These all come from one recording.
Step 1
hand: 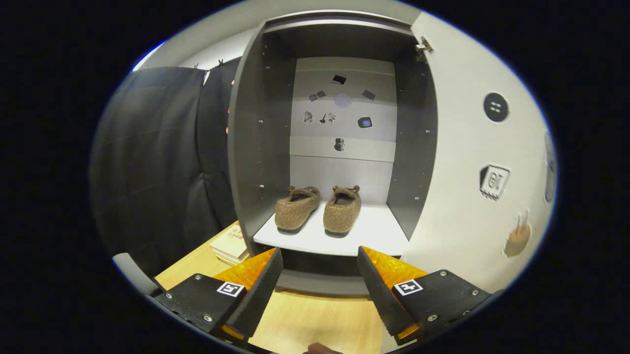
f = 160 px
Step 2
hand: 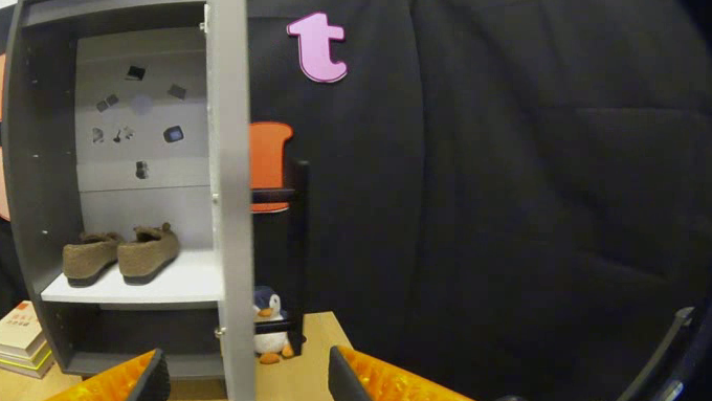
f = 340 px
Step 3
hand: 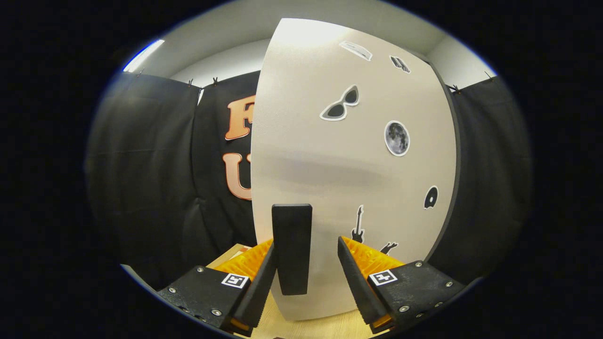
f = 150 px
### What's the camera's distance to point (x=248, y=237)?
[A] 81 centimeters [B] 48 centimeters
[A] 81 centimeters

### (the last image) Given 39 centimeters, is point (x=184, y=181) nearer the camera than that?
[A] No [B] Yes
[A] No

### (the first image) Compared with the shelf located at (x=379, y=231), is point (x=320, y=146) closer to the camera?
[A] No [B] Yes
[A] No

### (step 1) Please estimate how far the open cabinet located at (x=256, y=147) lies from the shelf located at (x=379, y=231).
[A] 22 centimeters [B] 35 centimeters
[B] 35 centimeters

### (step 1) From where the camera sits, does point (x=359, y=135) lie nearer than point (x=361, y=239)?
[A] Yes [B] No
[B] No

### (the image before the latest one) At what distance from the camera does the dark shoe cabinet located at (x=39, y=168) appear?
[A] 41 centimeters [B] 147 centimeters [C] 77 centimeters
[A] 41 centimeters

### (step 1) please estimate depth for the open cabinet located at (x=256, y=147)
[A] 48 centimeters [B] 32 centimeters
[B] 32 centimeters

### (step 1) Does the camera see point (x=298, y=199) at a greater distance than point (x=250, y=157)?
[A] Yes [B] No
[A] Yes

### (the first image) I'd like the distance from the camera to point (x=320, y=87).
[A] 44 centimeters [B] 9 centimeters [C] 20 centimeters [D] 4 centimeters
[A] 44 centimeters

